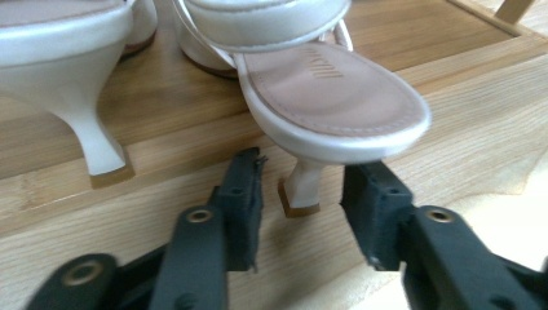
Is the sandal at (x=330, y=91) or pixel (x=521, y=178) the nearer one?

It's the sandal at (x=330, y=91).

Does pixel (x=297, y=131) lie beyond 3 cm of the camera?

yes

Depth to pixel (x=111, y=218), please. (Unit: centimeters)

Close to 11.9 cm.

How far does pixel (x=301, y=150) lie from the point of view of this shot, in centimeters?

7.4 cm.

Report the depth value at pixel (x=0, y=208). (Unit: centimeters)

It's 11.2 cm away.

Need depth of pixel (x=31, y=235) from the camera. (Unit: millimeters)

About 111 mm.

